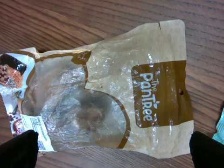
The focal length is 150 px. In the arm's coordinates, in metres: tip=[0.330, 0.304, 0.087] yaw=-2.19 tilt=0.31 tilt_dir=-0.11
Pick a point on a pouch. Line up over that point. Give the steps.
Pouch: pixel (110, 94)
Where the gripper would land: (128, 105)
Offset right in the picture ≈ -0.020 m
Offset up in the picture ≈ 0.012 m
Picture right, in the arm's axes = (cos(yaw), sin(yaw)) = (cos(-2.19), sin(-2.19)) = (-0.580, -0.814)
Picture up, in the arm's axes = (-sin(yaw), cos(yaw)) = (0.814, -0.580)
Move = offset right × picture right + offset up × picture up = -0.020 × (-0.580, -0.814) + 0.012 × (0.814, -0.580) = (0.021, 0.009) m
New position = tip + move = (0.330, 0.304) + (0.021, 0.009) = (0.351, 0.313) m
Distance to move = √(0.021² + 0.009²) = 0.023 m
Lined up already (within 0.02 m)? 0.023 ≥ 0.02, so no
